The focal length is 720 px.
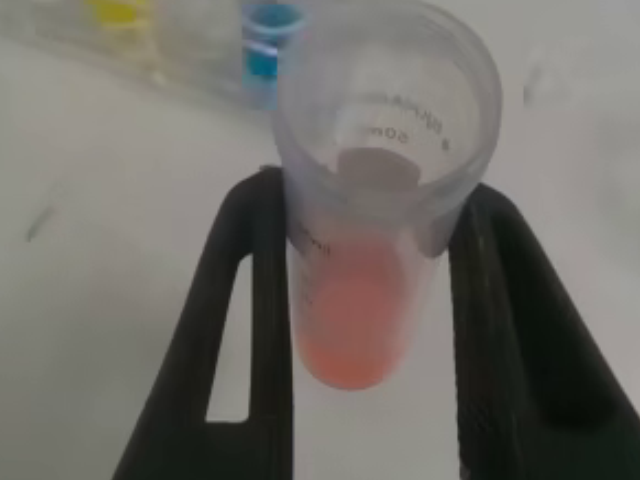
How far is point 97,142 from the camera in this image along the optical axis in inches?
12.66

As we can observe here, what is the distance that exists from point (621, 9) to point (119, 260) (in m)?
0.270

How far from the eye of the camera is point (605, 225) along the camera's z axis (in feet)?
1.047

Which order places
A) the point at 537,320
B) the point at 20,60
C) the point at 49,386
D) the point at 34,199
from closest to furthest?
the point at 537,320, the point at 49,386, the point at 34,199, the point at 20,60

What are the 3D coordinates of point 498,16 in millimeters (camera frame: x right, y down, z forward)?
(87, -109, 350)

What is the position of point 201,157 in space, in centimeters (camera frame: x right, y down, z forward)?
(-5.4, -3.7, 32.1)

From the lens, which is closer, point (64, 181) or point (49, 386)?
point (49, 386)

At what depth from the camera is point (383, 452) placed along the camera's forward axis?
286 mm

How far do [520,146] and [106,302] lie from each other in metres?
0.197

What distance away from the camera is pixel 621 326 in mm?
305

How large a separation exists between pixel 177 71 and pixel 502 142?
0.155 meters

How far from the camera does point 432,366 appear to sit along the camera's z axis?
29.7cm

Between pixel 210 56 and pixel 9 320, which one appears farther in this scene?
pixel 210 56

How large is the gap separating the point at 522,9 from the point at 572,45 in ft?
0.099

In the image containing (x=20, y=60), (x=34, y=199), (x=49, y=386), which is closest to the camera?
(x=49, y=386)

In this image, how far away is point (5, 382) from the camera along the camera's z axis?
28.8cm

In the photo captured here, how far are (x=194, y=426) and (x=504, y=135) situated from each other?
0.908 ft

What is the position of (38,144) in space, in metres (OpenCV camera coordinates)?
(-0.128, -0.043, 0.320)

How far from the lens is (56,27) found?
33.7 centimetres

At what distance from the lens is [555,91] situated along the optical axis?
339 mm

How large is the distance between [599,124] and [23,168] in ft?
0.868

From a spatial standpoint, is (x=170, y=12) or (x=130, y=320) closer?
(x=130, y=320)

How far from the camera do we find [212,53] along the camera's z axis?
33.1cm
